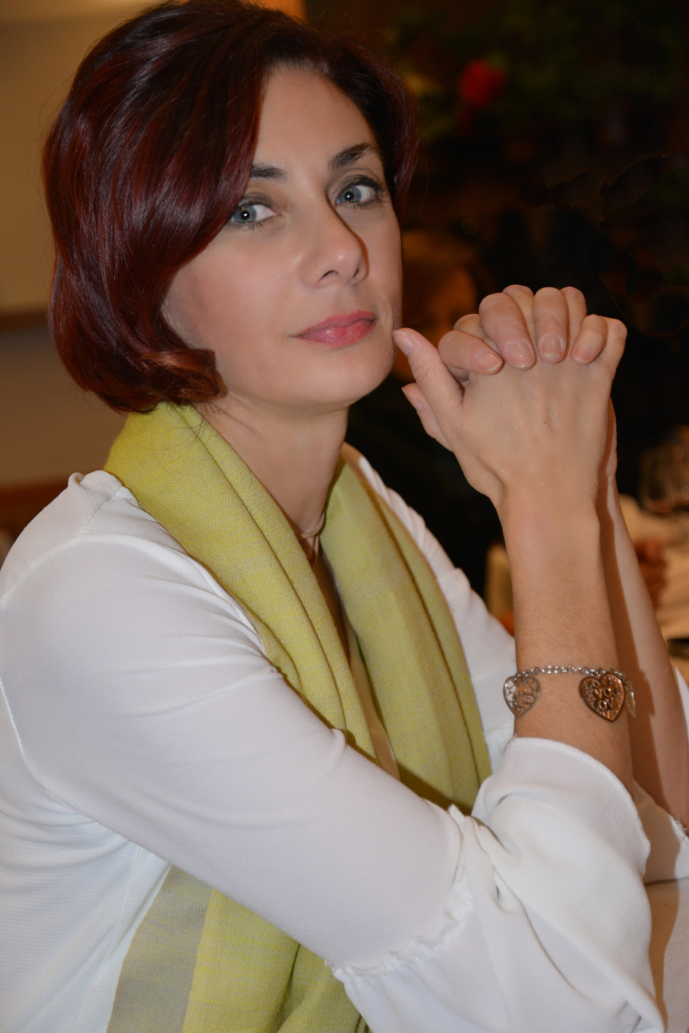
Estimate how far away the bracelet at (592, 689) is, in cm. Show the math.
Edges: (503, 689), (633, 695)
Physical span ≈ 6.4 cm
Span in the image = √((633 − 503)² + (695 − 689)²) = 130 px
Focal length ≈ 1780 px
Distance = focal length × physical span ÷ span in the image = 1780 × 6.4 ÷ 130 = 87.6 cm
